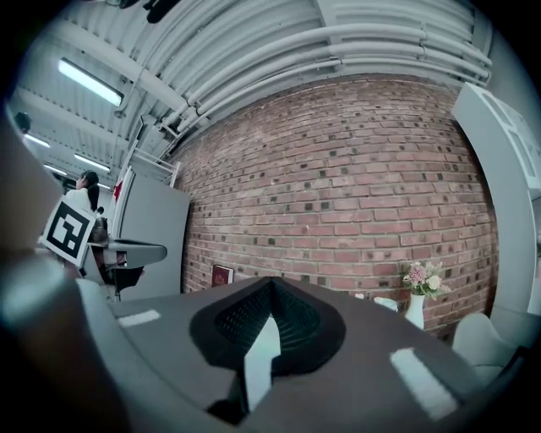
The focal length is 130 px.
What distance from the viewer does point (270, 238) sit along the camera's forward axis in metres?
0.67

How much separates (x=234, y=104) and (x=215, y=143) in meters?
0.53

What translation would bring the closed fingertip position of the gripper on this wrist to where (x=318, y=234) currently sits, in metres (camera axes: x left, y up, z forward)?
(-0.219, -0.042, 0.460)

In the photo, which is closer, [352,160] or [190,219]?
[352,160]

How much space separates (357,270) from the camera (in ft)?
1.50

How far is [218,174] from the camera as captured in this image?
1004mm

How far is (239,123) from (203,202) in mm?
825

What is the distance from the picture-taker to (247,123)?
1016 mm

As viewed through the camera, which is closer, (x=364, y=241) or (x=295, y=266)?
(x=364, y=241)

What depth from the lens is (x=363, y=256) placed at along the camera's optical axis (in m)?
0.46

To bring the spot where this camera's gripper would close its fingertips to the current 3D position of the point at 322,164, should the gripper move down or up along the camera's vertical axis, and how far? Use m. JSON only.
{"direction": "up", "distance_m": 0.317}

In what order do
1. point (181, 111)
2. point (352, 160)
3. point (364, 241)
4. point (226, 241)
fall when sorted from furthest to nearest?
point (181, 111)
point (226, 241)
point (352, 160)
point (364, 241)

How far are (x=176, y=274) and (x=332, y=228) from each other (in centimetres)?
116.0

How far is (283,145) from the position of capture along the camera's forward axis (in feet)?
2.52

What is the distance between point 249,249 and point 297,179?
0.48 metres

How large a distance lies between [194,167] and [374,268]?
1.71 m

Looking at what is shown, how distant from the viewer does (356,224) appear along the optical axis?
0.50m

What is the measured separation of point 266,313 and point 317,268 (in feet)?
1.67

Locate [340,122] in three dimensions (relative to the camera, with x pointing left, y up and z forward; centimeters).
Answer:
(-41.4, 56.2, 62.6)

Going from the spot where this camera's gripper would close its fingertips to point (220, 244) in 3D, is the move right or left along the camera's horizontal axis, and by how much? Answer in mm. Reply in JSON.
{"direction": "left", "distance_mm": 348}

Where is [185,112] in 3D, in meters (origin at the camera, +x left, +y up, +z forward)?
(1.041, 1.216, 1.110)

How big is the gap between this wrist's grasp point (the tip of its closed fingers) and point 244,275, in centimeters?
67.1

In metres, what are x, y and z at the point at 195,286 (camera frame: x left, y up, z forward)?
(0.616, -0.579, 0.855)

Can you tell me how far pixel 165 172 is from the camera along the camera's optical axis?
1.31m

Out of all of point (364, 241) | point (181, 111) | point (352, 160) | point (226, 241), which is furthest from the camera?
point (181, 111)

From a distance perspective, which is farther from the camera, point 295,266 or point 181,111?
point 181,111

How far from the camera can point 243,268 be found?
70.2cm
